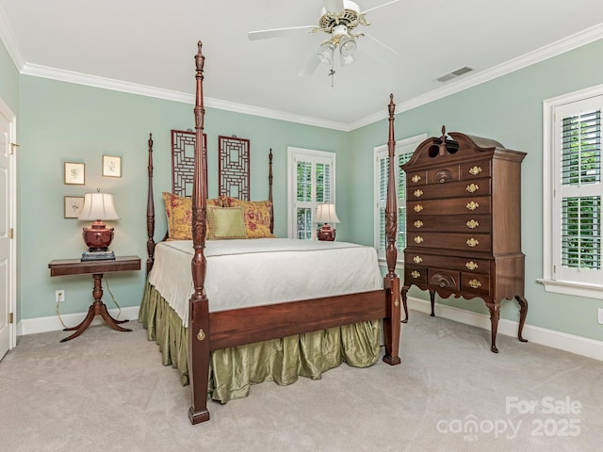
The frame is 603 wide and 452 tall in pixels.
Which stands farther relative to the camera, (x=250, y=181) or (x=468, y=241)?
(x=250, y=181)

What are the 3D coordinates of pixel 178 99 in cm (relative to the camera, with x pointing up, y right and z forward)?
(147, -143, 420)

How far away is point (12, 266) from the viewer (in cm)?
307

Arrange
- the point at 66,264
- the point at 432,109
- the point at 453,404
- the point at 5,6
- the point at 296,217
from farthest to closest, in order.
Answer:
the point at 296,217
the point at 432,109
the point at 66,264
the point at 5,6
the point at 453,404

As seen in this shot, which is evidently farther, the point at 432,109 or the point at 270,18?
the point at 432,109

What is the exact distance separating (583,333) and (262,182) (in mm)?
3666

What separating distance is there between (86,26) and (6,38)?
69 centimetres

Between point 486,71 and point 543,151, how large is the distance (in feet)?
3.27

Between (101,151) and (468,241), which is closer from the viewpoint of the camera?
(468,241)

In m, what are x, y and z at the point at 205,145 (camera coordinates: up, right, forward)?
(0.97, -1.15, 4.34)

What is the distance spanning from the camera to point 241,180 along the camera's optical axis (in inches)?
182

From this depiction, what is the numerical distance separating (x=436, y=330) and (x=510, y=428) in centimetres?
174

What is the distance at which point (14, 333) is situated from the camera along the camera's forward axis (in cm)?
311

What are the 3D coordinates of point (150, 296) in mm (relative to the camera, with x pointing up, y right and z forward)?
(-702, -1513, 3621)

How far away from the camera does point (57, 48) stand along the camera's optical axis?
3117 mm

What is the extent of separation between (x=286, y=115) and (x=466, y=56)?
7.85 feet

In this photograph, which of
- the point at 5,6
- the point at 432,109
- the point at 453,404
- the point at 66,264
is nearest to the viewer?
the point at 453,404

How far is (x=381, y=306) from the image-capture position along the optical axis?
2.71 m

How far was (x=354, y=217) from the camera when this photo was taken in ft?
18.0

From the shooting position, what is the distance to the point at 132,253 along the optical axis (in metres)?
3.95

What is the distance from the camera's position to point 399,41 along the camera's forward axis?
3.00 metres

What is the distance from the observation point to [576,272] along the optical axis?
2973mm

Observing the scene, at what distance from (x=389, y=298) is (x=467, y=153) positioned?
153cm
